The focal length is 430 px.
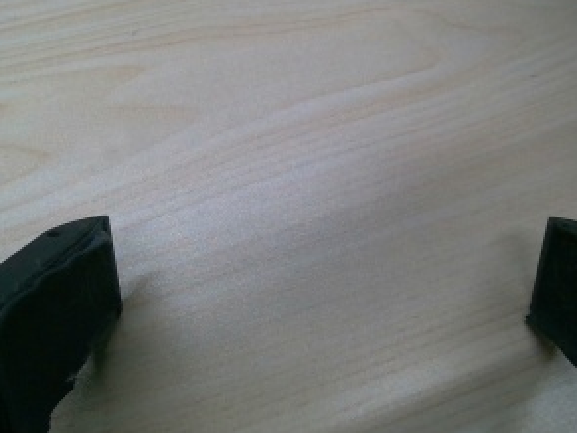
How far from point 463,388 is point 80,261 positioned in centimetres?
8.3

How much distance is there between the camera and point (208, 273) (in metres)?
0.10

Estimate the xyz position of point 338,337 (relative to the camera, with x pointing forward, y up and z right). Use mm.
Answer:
(98, -28, 12)

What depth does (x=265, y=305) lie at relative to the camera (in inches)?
3.98

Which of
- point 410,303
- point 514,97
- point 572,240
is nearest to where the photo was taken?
point 572,240

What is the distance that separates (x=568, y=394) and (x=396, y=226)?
53 mm

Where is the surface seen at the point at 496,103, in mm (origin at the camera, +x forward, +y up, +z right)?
(126, 33, 62)

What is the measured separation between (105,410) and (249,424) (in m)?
0.03

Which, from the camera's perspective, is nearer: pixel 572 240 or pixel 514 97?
pixel 572 240

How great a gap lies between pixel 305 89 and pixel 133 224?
0.06 metres

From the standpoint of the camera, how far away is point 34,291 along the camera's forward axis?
63 millimetres

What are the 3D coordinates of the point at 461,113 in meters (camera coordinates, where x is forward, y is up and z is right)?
(0.124, 0.030, 0.050)

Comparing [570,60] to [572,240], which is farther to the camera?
[570,60]

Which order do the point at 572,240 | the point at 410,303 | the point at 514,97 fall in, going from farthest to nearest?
the point at 514,97 > the point at 410,303 > the point at 572,240

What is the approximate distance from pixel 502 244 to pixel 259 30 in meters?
0.10

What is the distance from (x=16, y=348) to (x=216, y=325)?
45 mm

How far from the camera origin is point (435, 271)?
0.345 feet

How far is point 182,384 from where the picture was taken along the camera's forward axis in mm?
94

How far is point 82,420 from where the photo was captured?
0.298 feet

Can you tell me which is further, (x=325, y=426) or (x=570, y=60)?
(x=570, y=60)

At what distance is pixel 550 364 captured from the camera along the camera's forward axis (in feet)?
0.32

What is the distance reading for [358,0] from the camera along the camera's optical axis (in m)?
0.14

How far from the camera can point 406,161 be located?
0.12 m
